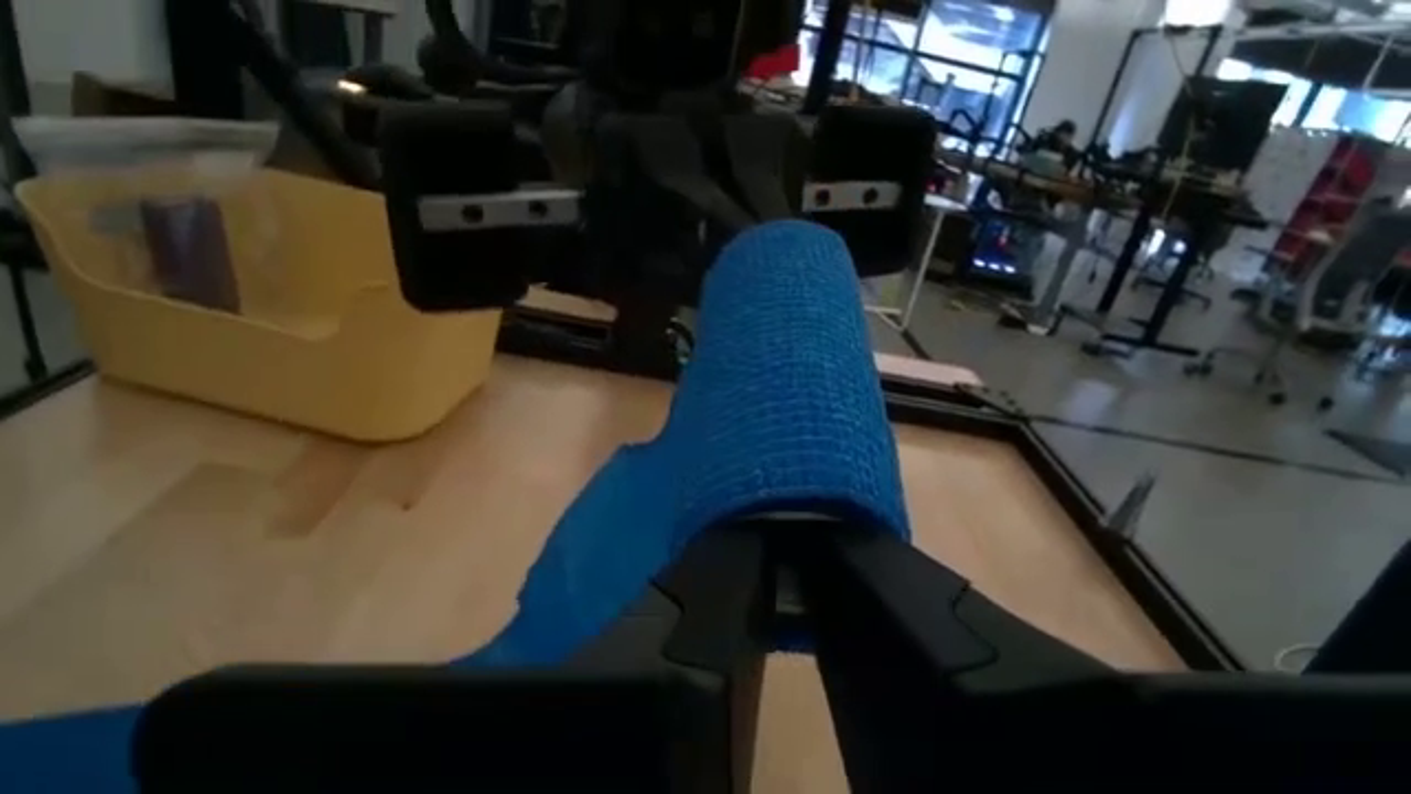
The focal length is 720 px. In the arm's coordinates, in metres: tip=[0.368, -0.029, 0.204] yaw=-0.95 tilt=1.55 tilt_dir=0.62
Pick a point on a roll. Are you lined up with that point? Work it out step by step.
Roll: at (785, 351)
Where the gripper would land if lowered vertically: (781, 521)
Gap right in the image ≈ -0.004 m
Gap up in the image ≈ 0.014 m
Image right, in the arm's axes = (cos(yaw), sin(yaw)) = (cos(-0.95), sin(-0.95)) = (0.582, -0.813)
Image up, in the arm's axes = (-sin(yaw), cos(yaw)) = (0.813, 0.582)
Move = gap right * image right + gap up * image up = -0.004 * (0.582, -0.813) + 0.014 * (0.813, 0.582) = (0.009, 0.011) m
Goal = tip + move = (0.368, -0.029) + (0.009, 0.011) = (0.377, -0.018) m
Distance to move = sqrt(0.009^2 + 0.011^2) = 0.014 m
Lined up (within 0.02 m)? 0.014 < 0.02, so yes
